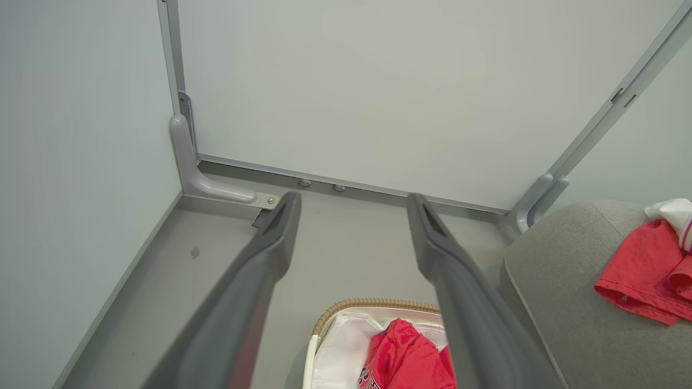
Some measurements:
the point at (177, 303) camera depth: 47.1 cm
more remote of the point at (556, 72) and the point at (613, 159): The point at (613, 159)
closer one (the point at (102, 292), the point at (311, 186)): The point at (102, 292)
